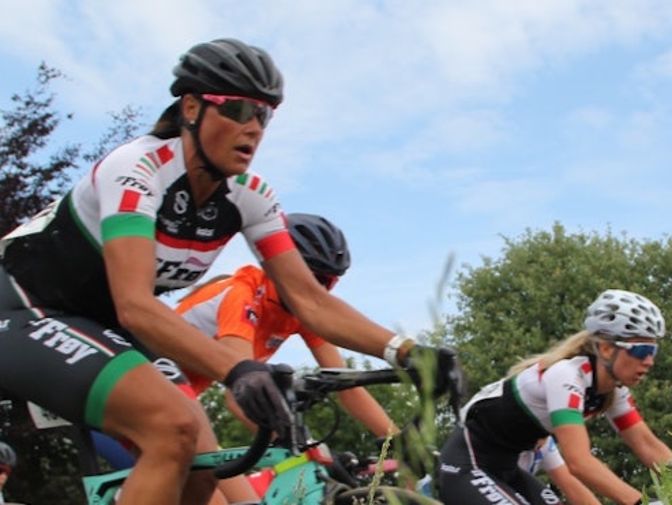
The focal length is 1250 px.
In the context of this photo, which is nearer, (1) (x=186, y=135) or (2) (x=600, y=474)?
(1) (x=186, y=135)

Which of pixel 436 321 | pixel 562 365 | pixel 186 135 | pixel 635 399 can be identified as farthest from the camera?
pixel 635 399

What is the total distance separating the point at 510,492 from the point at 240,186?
276 centimetres

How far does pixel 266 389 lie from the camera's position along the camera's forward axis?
14.6ft

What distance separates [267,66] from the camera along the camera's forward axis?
516 cm

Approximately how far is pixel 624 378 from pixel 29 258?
3.50m

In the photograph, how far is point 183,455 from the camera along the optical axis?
4.62 metres

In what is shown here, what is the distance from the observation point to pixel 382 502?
13.9ft

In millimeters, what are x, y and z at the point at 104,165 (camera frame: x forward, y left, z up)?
(4921, 859, 322)

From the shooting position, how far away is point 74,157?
31.8 meters

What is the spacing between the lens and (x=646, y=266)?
3640cm

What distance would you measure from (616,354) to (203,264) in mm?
2831

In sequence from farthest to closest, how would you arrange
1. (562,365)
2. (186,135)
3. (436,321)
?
1. (562,365)
2. (186,135)
3. (436,321)

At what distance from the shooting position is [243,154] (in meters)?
5.10

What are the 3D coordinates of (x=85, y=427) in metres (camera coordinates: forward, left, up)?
(5.21, 1.00, -0.71)

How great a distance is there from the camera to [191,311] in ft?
23.7

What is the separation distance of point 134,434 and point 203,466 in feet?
1.16

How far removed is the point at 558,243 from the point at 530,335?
4.40 meters

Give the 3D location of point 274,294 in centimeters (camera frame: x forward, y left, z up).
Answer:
(720, 34, -24)

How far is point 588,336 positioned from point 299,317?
7.72 ft

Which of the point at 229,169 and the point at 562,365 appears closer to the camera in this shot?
the point at 229,169

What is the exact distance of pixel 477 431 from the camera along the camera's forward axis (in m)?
7.38

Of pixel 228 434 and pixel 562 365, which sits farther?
pixel 228 434
